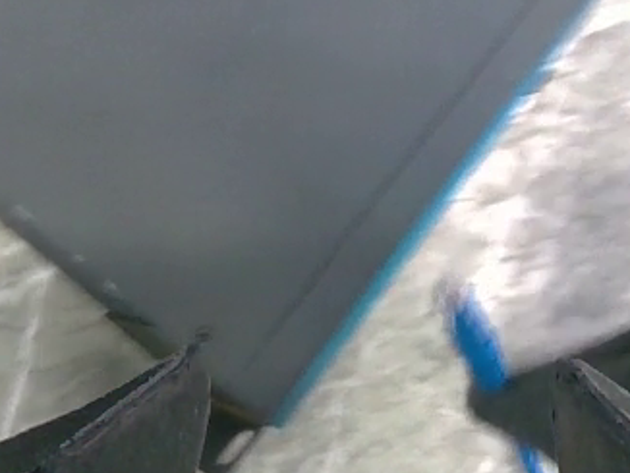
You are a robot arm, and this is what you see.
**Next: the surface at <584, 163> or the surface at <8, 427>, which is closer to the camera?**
It looks like the surface at <8, 427> is nearer.

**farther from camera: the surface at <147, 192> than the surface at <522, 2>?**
Nope

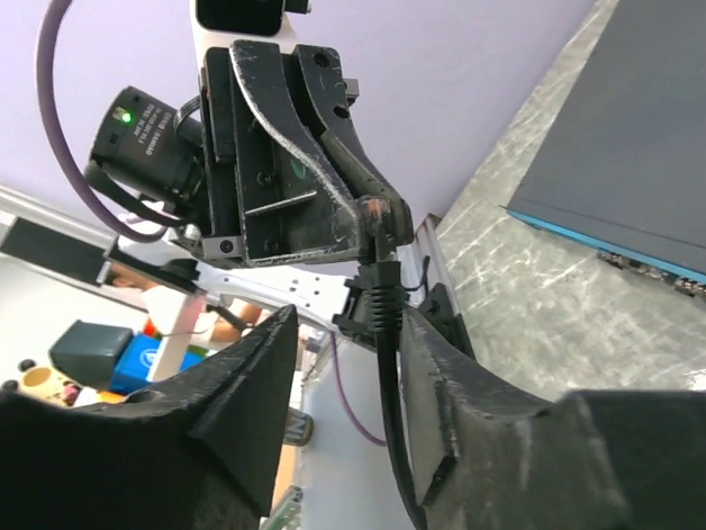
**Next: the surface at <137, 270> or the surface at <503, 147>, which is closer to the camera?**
It looks like the surface at <137, 270> is nearer.

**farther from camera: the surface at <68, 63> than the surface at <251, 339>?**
Yep

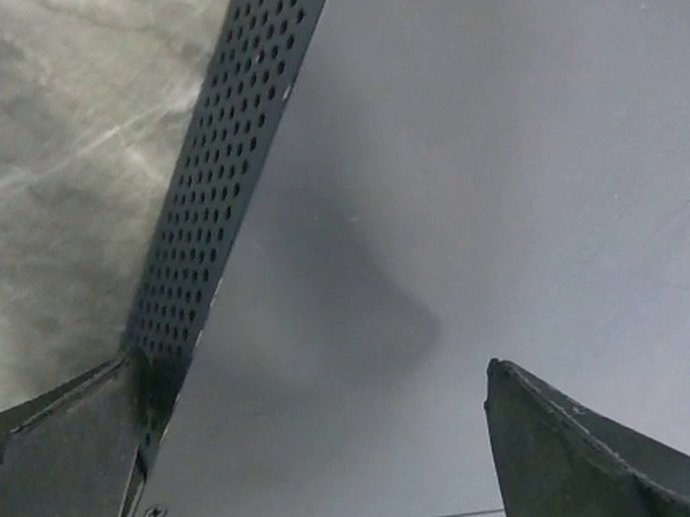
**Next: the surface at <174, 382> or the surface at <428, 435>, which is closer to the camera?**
It looks like the surface at <174, 382> is nearer.

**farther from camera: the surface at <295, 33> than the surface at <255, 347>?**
Nope

